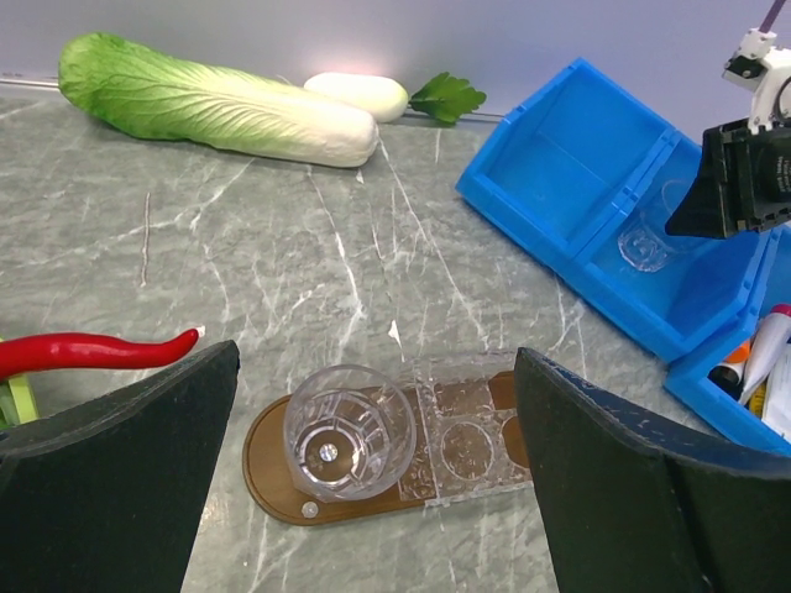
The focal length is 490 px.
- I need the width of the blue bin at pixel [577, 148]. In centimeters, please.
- 14.9 cm
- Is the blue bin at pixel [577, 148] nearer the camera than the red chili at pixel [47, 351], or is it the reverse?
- the red chili
